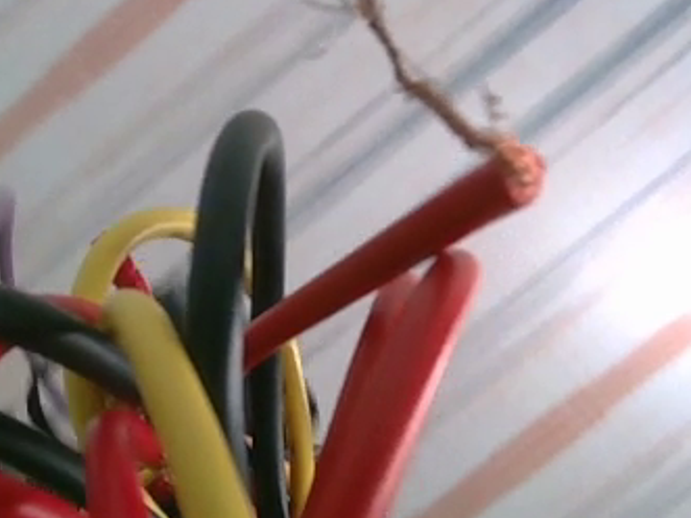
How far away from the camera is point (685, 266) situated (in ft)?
2.499

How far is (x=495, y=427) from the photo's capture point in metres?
0.759

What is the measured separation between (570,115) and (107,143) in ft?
1.346

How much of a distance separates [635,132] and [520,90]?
0.352 feet

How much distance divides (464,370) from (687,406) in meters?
0.205

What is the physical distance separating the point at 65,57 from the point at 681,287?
0.586 metres

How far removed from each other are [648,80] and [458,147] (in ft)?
0.570

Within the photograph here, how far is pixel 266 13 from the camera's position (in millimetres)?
715

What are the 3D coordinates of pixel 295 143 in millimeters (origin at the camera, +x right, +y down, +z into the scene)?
(-46, -103, 726)

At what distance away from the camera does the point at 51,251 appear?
28.11 inches

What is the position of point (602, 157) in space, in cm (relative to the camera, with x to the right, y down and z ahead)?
(22.3, -8.9, 74.9)

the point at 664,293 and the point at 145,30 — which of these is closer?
the point at 145,30

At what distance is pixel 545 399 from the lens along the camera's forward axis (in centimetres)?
76.1

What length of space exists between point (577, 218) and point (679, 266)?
101 mm

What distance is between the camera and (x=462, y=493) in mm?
761

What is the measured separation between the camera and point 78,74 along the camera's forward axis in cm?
70.5

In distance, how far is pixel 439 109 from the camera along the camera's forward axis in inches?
28.72

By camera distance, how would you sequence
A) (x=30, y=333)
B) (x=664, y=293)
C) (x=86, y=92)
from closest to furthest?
(x=30, y=333) < (x=86, y=92) < (x=664, y=293)

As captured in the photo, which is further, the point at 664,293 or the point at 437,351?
the point at 664,293

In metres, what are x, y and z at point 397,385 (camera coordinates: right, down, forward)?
(0.004, 0.010, 0.067)

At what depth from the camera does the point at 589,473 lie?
770 mm

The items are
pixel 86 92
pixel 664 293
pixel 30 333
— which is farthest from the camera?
pixel 664 293
